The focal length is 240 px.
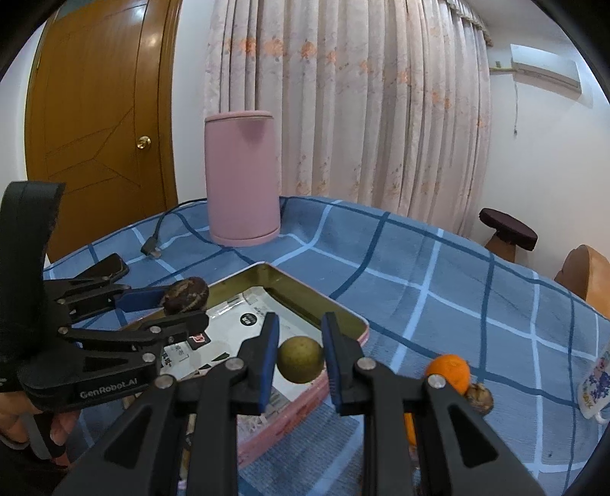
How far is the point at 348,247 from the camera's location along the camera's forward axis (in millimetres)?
385

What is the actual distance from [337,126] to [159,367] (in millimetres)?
1256

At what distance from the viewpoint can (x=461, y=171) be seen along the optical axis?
157.0 cm

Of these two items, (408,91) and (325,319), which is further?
(408,91)

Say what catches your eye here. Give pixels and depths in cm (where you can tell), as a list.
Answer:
- printed mug (595, 378)
- blue checked tablecloth (439, 275): 31.1 cm
- brown fruit (481, 398)
- small olive-green round fruit (300, 359): 10.3 cm

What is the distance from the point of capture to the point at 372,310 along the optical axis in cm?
27.2

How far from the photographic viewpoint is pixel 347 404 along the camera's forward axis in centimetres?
6.4

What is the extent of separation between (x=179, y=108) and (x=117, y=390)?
43.56 inches

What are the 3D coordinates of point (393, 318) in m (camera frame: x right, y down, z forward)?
(0.115, 0.068, 0.258)

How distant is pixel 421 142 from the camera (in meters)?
1.26

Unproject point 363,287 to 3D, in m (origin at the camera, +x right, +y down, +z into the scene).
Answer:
(0.090, 0.036, 0.311)

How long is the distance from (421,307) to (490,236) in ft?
7.95

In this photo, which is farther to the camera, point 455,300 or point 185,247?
point 185,247

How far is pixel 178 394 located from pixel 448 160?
2.09 m

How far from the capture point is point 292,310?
10.50 inches

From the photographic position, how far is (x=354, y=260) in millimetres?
370

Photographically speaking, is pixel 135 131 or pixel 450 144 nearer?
pixel 135 131

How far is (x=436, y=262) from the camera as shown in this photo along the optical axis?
32.0 centimetres
